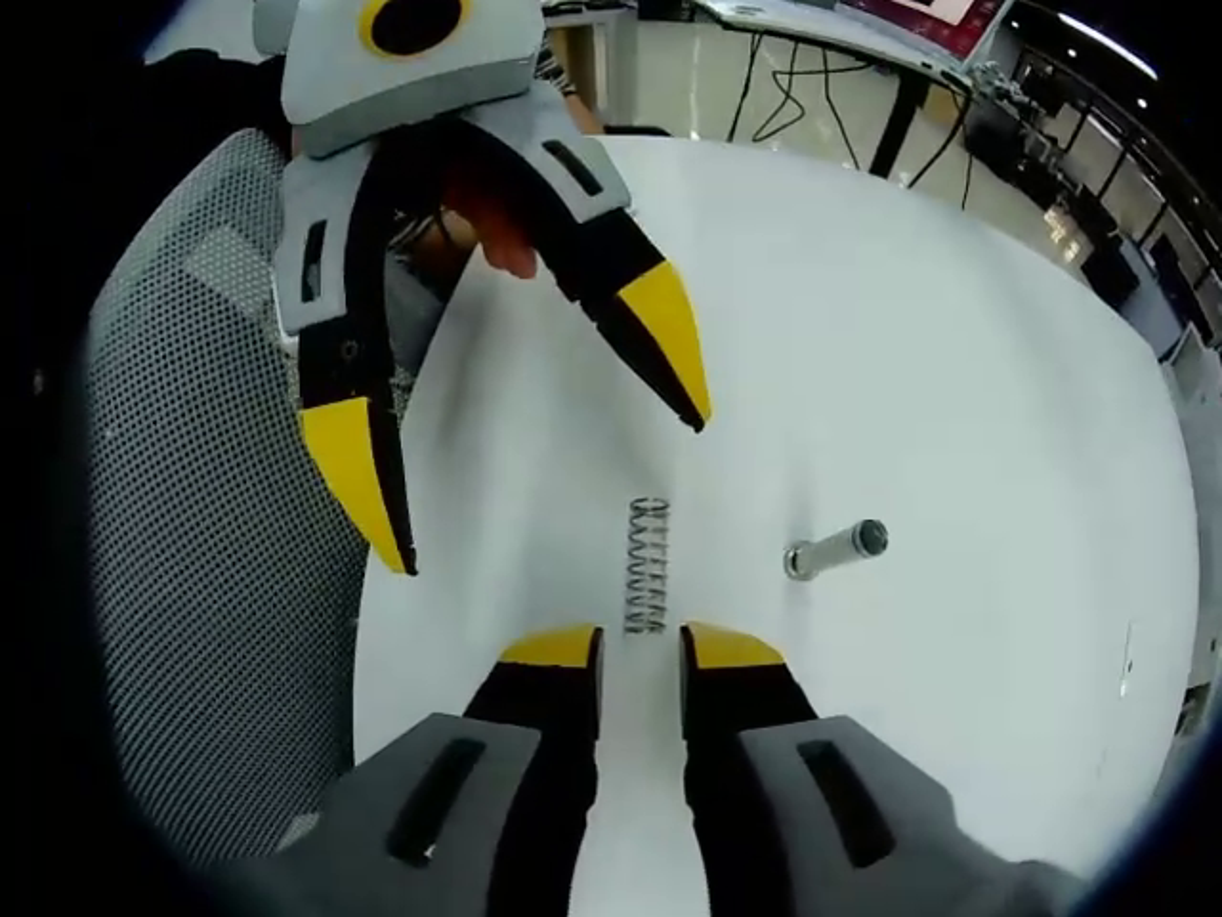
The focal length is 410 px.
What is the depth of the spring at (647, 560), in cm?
16.3
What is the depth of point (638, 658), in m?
0.139
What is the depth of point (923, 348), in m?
0.191
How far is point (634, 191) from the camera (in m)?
0.251
